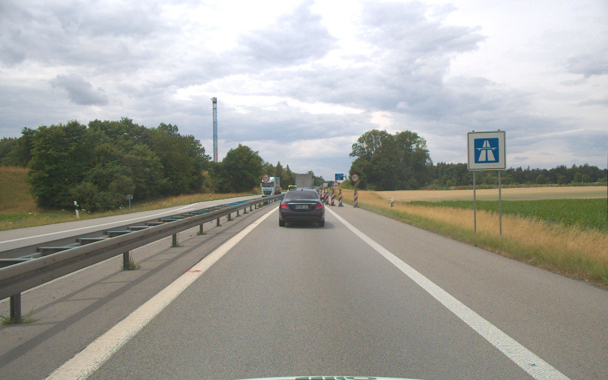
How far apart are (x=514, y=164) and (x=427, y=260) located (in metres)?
8.10

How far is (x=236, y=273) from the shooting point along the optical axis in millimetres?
9009

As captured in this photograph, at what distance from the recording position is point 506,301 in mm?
6858

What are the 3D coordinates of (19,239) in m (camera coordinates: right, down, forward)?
(-9.39, 1.62, 16.56)

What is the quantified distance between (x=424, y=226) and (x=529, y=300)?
13.3 metres

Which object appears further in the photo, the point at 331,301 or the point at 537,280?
the point at 537,280

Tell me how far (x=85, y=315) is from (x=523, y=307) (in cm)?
548

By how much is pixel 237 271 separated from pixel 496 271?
476 cm

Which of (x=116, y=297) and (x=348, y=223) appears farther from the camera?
(x=348, y=223)

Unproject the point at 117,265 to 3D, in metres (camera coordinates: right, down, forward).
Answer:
(-3.98, 1.57, 10.65)

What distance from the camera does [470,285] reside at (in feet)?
26.3

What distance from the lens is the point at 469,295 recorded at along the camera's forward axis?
7.27 metres

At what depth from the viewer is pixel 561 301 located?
6895mm

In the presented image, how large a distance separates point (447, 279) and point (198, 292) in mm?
4031

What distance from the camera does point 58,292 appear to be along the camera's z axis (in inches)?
307

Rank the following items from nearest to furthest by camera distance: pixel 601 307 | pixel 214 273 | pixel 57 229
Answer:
pixel 601 307 → pixel 214 273 → pixel 57 229

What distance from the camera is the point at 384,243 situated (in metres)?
14.0

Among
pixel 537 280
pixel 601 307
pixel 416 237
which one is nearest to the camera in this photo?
pixel 601 307

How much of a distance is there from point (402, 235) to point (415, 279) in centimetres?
814

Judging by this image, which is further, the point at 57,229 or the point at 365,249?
the point at 57,229

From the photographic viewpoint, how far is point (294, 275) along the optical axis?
29.1ft

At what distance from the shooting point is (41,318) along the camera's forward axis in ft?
20.1

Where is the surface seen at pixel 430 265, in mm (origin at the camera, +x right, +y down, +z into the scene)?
(2398, 1471, 10077)
